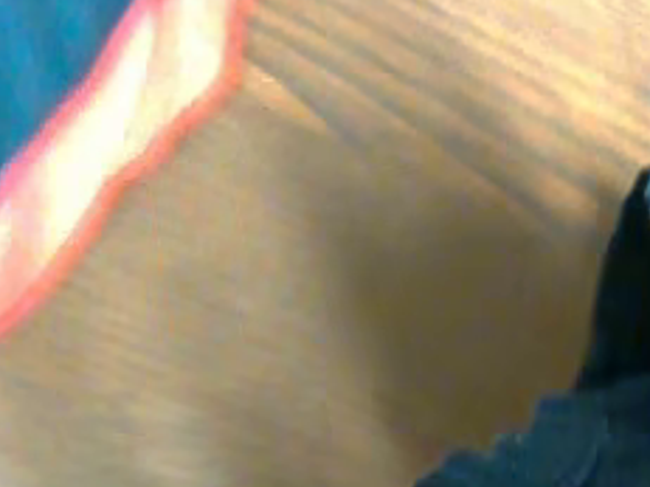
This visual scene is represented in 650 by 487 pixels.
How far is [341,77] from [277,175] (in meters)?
0.04

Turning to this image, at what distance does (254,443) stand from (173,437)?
0.069 ft

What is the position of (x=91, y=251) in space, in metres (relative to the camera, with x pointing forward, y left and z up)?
(0.271, 0.062, -0.003)

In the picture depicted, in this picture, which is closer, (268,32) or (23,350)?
(23,350)

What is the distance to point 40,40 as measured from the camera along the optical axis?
0.870 feet

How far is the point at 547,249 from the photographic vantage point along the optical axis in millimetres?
291

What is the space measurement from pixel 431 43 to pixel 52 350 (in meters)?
0.16

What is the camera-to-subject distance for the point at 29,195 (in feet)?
0.85

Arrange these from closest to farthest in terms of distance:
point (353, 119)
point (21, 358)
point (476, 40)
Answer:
point (21, 358) < point (353, 119) < point (476, 40)

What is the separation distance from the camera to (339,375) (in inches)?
10.42

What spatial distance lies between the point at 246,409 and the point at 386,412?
0.04 m

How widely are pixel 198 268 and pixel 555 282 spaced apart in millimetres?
109

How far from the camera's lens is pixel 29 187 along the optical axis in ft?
0.85

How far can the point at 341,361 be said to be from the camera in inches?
10.49

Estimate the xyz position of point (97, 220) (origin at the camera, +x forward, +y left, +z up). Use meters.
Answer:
(0.275, 0.062, 0.006)

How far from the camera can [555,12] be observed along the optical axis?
0.33 m

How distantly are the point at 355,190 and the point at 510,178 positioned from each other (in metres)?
0.05

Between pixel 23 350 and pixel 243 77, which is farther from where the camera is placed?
pixel 243 77

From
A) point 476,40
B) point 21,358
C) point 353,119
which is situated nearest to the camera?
point 21,358

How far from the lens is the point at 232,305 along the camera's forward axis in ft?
0.89

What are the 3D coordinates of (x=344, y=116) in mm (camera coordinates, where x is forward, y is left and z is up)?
(301, -8, 40)

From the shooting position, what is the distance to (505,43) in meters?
0.32

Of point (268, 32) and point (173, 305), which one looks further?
point (268, 32)
